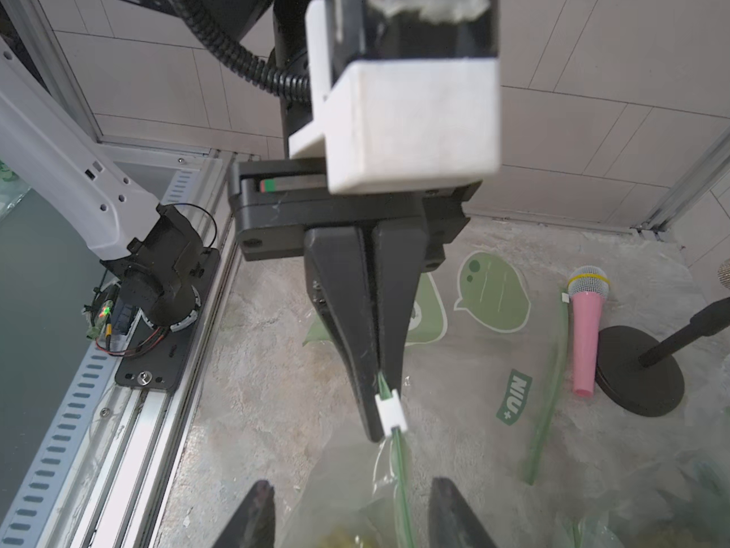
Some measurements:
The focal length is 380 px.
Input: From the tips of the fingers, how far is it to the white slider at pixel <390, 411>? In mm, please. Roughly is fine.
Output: 42
